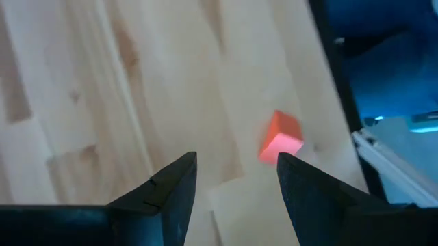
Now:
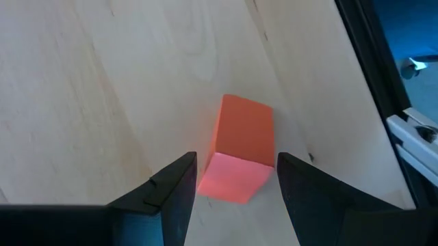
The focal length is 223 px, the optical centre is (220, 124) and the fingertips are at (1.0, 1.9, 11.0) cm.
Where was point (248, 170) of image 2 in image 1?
[291, 143]
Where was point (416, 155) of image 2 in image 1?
[366, 152]
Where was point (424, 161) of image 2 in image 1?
[370, 155]
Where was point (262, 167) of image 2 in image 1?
[299, 142]
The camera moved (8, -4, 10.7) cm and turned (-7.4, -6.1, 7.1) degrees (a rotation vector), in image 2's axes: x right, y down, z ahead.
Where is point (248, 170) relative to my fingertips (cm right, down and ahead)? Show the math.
Match in image 1: (291, 143)
Lens distortion: small
With the camera's turn undone = (291, 143) rotated by (7.4, 6.1, -7.1) degrees = (318, 104)
Disparity in x = 318 - 248 = 70 px
Pixels from centre = 318 - 220 = 98 px
Depth = (focal length × move right - pixels from centre × move ahead) / disparity = (223 × 8 - 98 × 10.7) / 70 = (1784 - 1048.6) / 70 = 735.4 / 70 = 10.5 cm
Right of the camera = (x - centre x) × depth / focal length = (248 - 220) × 10.5 / 223 = 1.3 cm
Down from the camera = (y - centre y) × depth / focal length = (170 - 124) × 10.5 / 223 = 2.2 cm
From the fingertips = (right, down, depth) - fingertips = (1.3, 2.2, 10.5) - (1.0, 1.9, 11.0) = (0.3, 0.3, -0.5) cm
Between the fingers? yes
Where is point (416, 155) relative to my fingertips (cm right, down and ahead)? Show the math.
Match in image 1: (366, 152)
Lens distortion: small
With the camera's turn undone = (366, 152) rotated by (7.4, 6.1, -7.1) degrees = (403, 103)
Disparity in y = 103 - 155 = -52 px
Pixels from centre = 103 - 124 = -21 px
Depth = (focal length × move down - pixels from centre × move ahead) / disparity = (223 × (-4) - (-21) × 10.7) / (-52) = (-892 - (-224.7)) / (-52) = -667.3 / (-52) = 12.8 cm
Right of the camera ≈ 11.4 cm
Down from the camera ≈ 1.8 cm
From the fingertips = (right, down, depth) - fingertips = (11.4, 1.8, 12.8) - (1.0, 1.9, 11.0) = (10.4, -0.1, 1.8) cm
Between the fingers? no
